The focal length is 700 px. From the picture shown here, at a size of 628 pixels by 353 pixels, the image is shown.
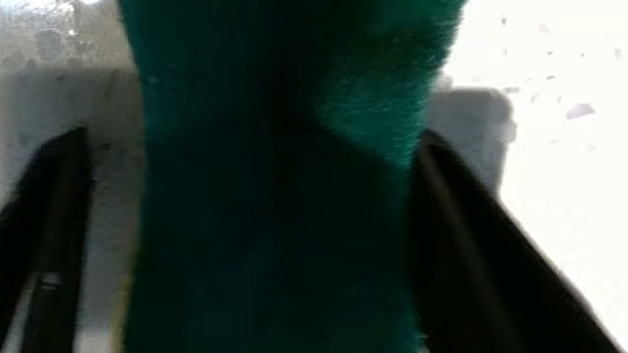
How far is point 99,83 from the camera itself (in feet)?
0.349

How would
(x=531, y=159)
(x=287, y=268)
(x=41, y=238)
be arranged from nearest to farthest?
1. (x=41, y=238)
2. (x=287, y=268)
3. (x=531, y=159)

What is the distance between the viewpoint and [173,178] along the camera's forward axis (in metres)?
0.092

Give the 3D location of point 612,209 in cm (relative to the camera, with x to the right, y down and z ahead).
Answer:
(5.0, 0.6, 13.1)

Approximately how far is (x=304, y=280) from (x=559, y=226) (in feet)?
0.174

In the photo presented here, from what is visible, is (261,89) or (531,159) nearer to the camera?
(261,89)

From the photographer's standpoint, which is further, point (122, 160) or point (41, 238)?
point (122, 160)

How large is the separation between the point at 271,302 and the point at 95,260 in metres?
0.032

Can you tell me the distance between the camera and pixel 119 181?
107 millimetres

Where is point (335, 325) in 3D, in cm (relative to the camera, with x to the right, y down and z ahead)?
(0.2, 2.2, 10.3)

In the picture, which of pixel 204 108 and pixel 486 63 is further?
pixel 486 63

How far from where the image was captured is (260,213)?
0.097 m

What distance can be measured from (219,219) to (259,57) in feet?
0.076

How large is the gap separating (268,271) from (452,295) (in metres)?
0.028

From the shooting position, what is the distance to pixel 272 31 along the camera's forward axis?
0.290ft

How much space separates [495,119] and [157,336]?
0.212 feet

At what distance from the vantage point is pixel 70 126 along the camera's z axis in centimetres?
10.9

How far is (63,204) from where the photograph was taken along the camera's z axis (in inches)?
3.13

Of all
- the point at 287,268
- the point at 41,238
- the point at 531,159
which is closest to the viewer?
the point at 41,238

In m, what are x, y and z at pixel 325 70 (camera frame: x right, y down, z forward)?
(0.001, -0.013, 0.090)

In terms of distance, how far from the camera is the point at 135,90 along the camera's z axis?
0.106m

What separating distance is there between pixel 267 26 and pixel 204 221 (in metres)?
0.028

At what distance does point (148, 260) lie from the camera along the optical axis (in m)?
0.097
